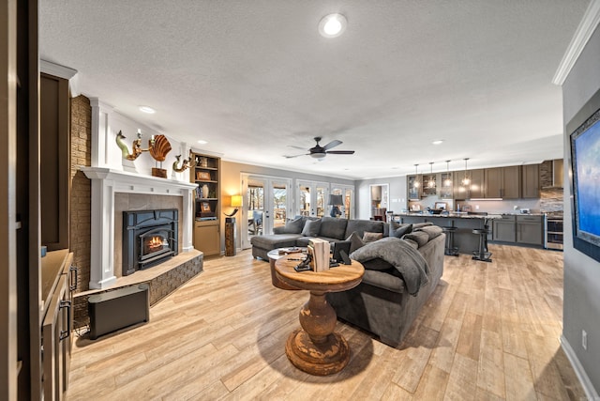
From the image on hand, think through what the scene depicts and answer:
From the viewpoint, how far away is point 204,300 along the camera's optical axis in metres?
2.93

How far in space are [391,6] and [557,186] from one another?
816cm

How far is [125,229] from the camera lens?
2.92 m

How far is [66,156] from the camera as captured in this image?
1.95 m

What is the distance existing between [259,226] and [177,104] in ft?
14.2

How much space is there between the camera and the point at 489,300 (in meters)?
2.96

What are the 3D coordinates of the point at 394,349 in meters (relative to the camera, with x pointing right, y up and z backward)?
(0.84, -1.33, -1.99)

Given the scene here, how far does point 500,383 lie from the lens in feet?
5.31

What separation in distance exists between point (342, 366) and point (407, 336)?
2.70 feet

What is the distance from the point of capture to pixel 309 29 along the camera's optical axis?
1.48m

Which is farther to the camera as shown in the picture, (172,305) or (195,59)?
(172,305)

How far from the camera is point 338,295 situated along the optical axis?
2.45 metres

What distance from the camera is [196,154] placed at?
4.90m

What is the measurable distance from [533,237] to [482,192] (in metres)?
1.80

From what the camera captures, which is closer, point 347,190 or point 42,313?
point 42,313

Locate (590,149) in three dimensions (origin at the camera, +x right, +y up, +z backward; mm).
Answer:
(1813, 316, -1391)

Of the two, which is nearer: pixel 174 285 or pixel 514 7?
pixel 514 7

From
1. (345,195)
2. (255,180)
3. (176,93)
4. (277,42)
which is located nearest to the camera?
(277,42)

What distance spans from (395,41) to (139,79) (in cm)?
224

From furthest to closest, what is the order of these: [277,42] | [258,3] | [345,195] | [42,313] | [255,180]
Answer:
[345,195], [255,180], [277,42], [258,3], [42,313]

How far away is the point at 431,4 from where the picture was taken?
128 centimetres

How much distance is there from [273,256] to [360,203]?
781 cm

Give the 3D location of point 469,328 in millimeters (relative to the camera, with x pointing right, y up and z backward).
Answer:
(1757, -1324, -2311)
